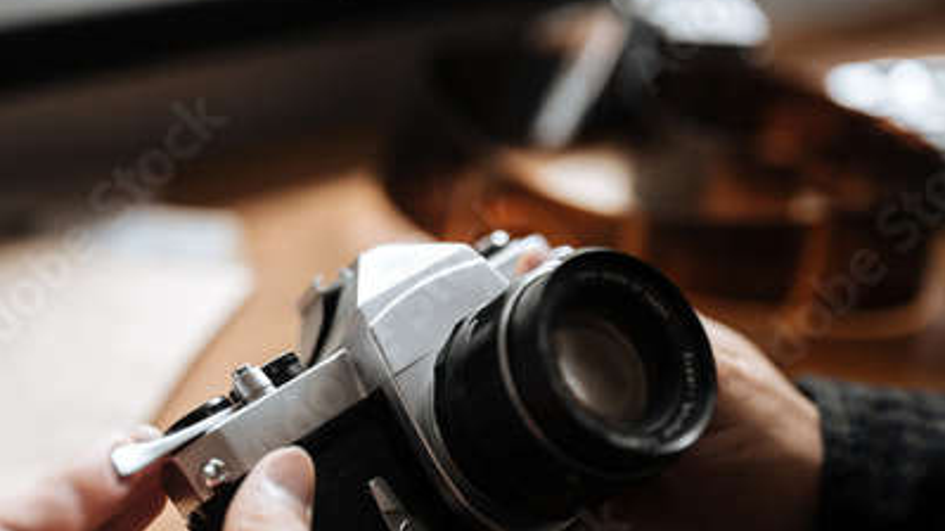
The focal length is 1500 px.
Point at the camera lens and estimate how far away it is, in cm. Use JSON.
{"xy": [574, 385], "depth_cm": 31.4}
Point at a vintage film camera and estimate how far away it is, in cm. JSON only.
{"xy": [451, 420], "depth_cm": 31.3}
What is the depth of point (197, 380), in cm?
42.5
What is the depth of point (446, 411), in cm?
31.4
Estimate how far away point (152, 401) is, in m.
0.42
